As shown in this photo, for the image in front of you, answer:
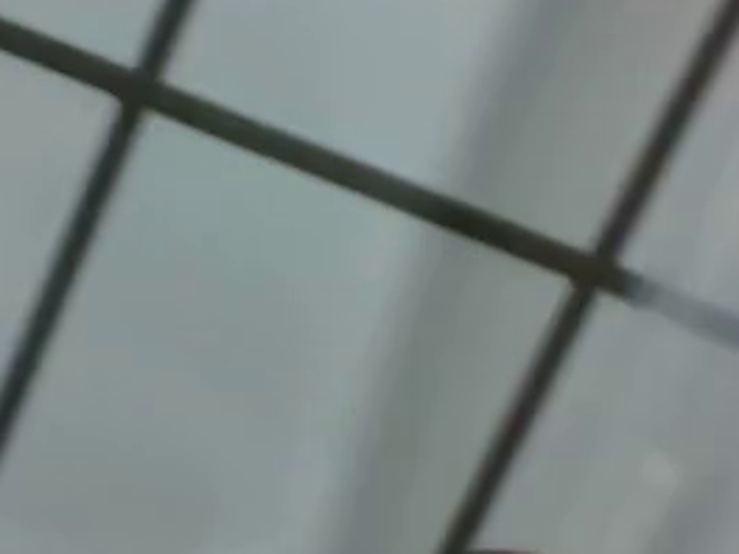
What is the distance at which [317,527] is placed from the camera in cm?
14.8

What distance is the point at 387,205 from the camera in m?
0.143

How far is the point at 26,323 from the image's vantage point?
142 mm

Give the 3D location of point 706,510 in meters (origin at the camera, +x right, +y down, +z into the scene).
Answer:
(0.028, 0.020, 0.150)

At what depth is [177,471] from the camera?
14.6 centimetres

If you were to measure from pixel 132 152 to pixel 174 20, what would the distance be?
0.038 ft

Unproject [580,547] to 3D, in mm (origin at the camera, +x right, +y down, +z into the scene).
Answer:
(18, 23, 150)

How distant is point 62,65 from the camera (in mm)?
138

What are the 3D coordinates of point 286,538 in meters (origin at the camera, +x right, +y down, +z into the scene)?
(-0.007, 0.023, 0.148)

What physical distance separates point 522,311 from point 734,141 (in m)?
0.022

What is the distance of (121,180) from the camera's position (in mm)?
140

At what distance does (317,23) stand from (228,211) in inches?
0.68

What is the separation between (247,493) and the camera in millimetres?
147

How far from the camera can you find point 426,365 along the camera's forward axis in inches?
5.74

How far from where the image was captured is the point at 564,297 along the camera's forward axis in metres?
0.145

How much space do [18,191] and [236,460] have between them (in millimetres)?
30

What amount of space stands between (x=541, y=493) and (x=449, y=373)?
0.013 m

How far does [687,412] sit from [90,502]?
5.1 cm
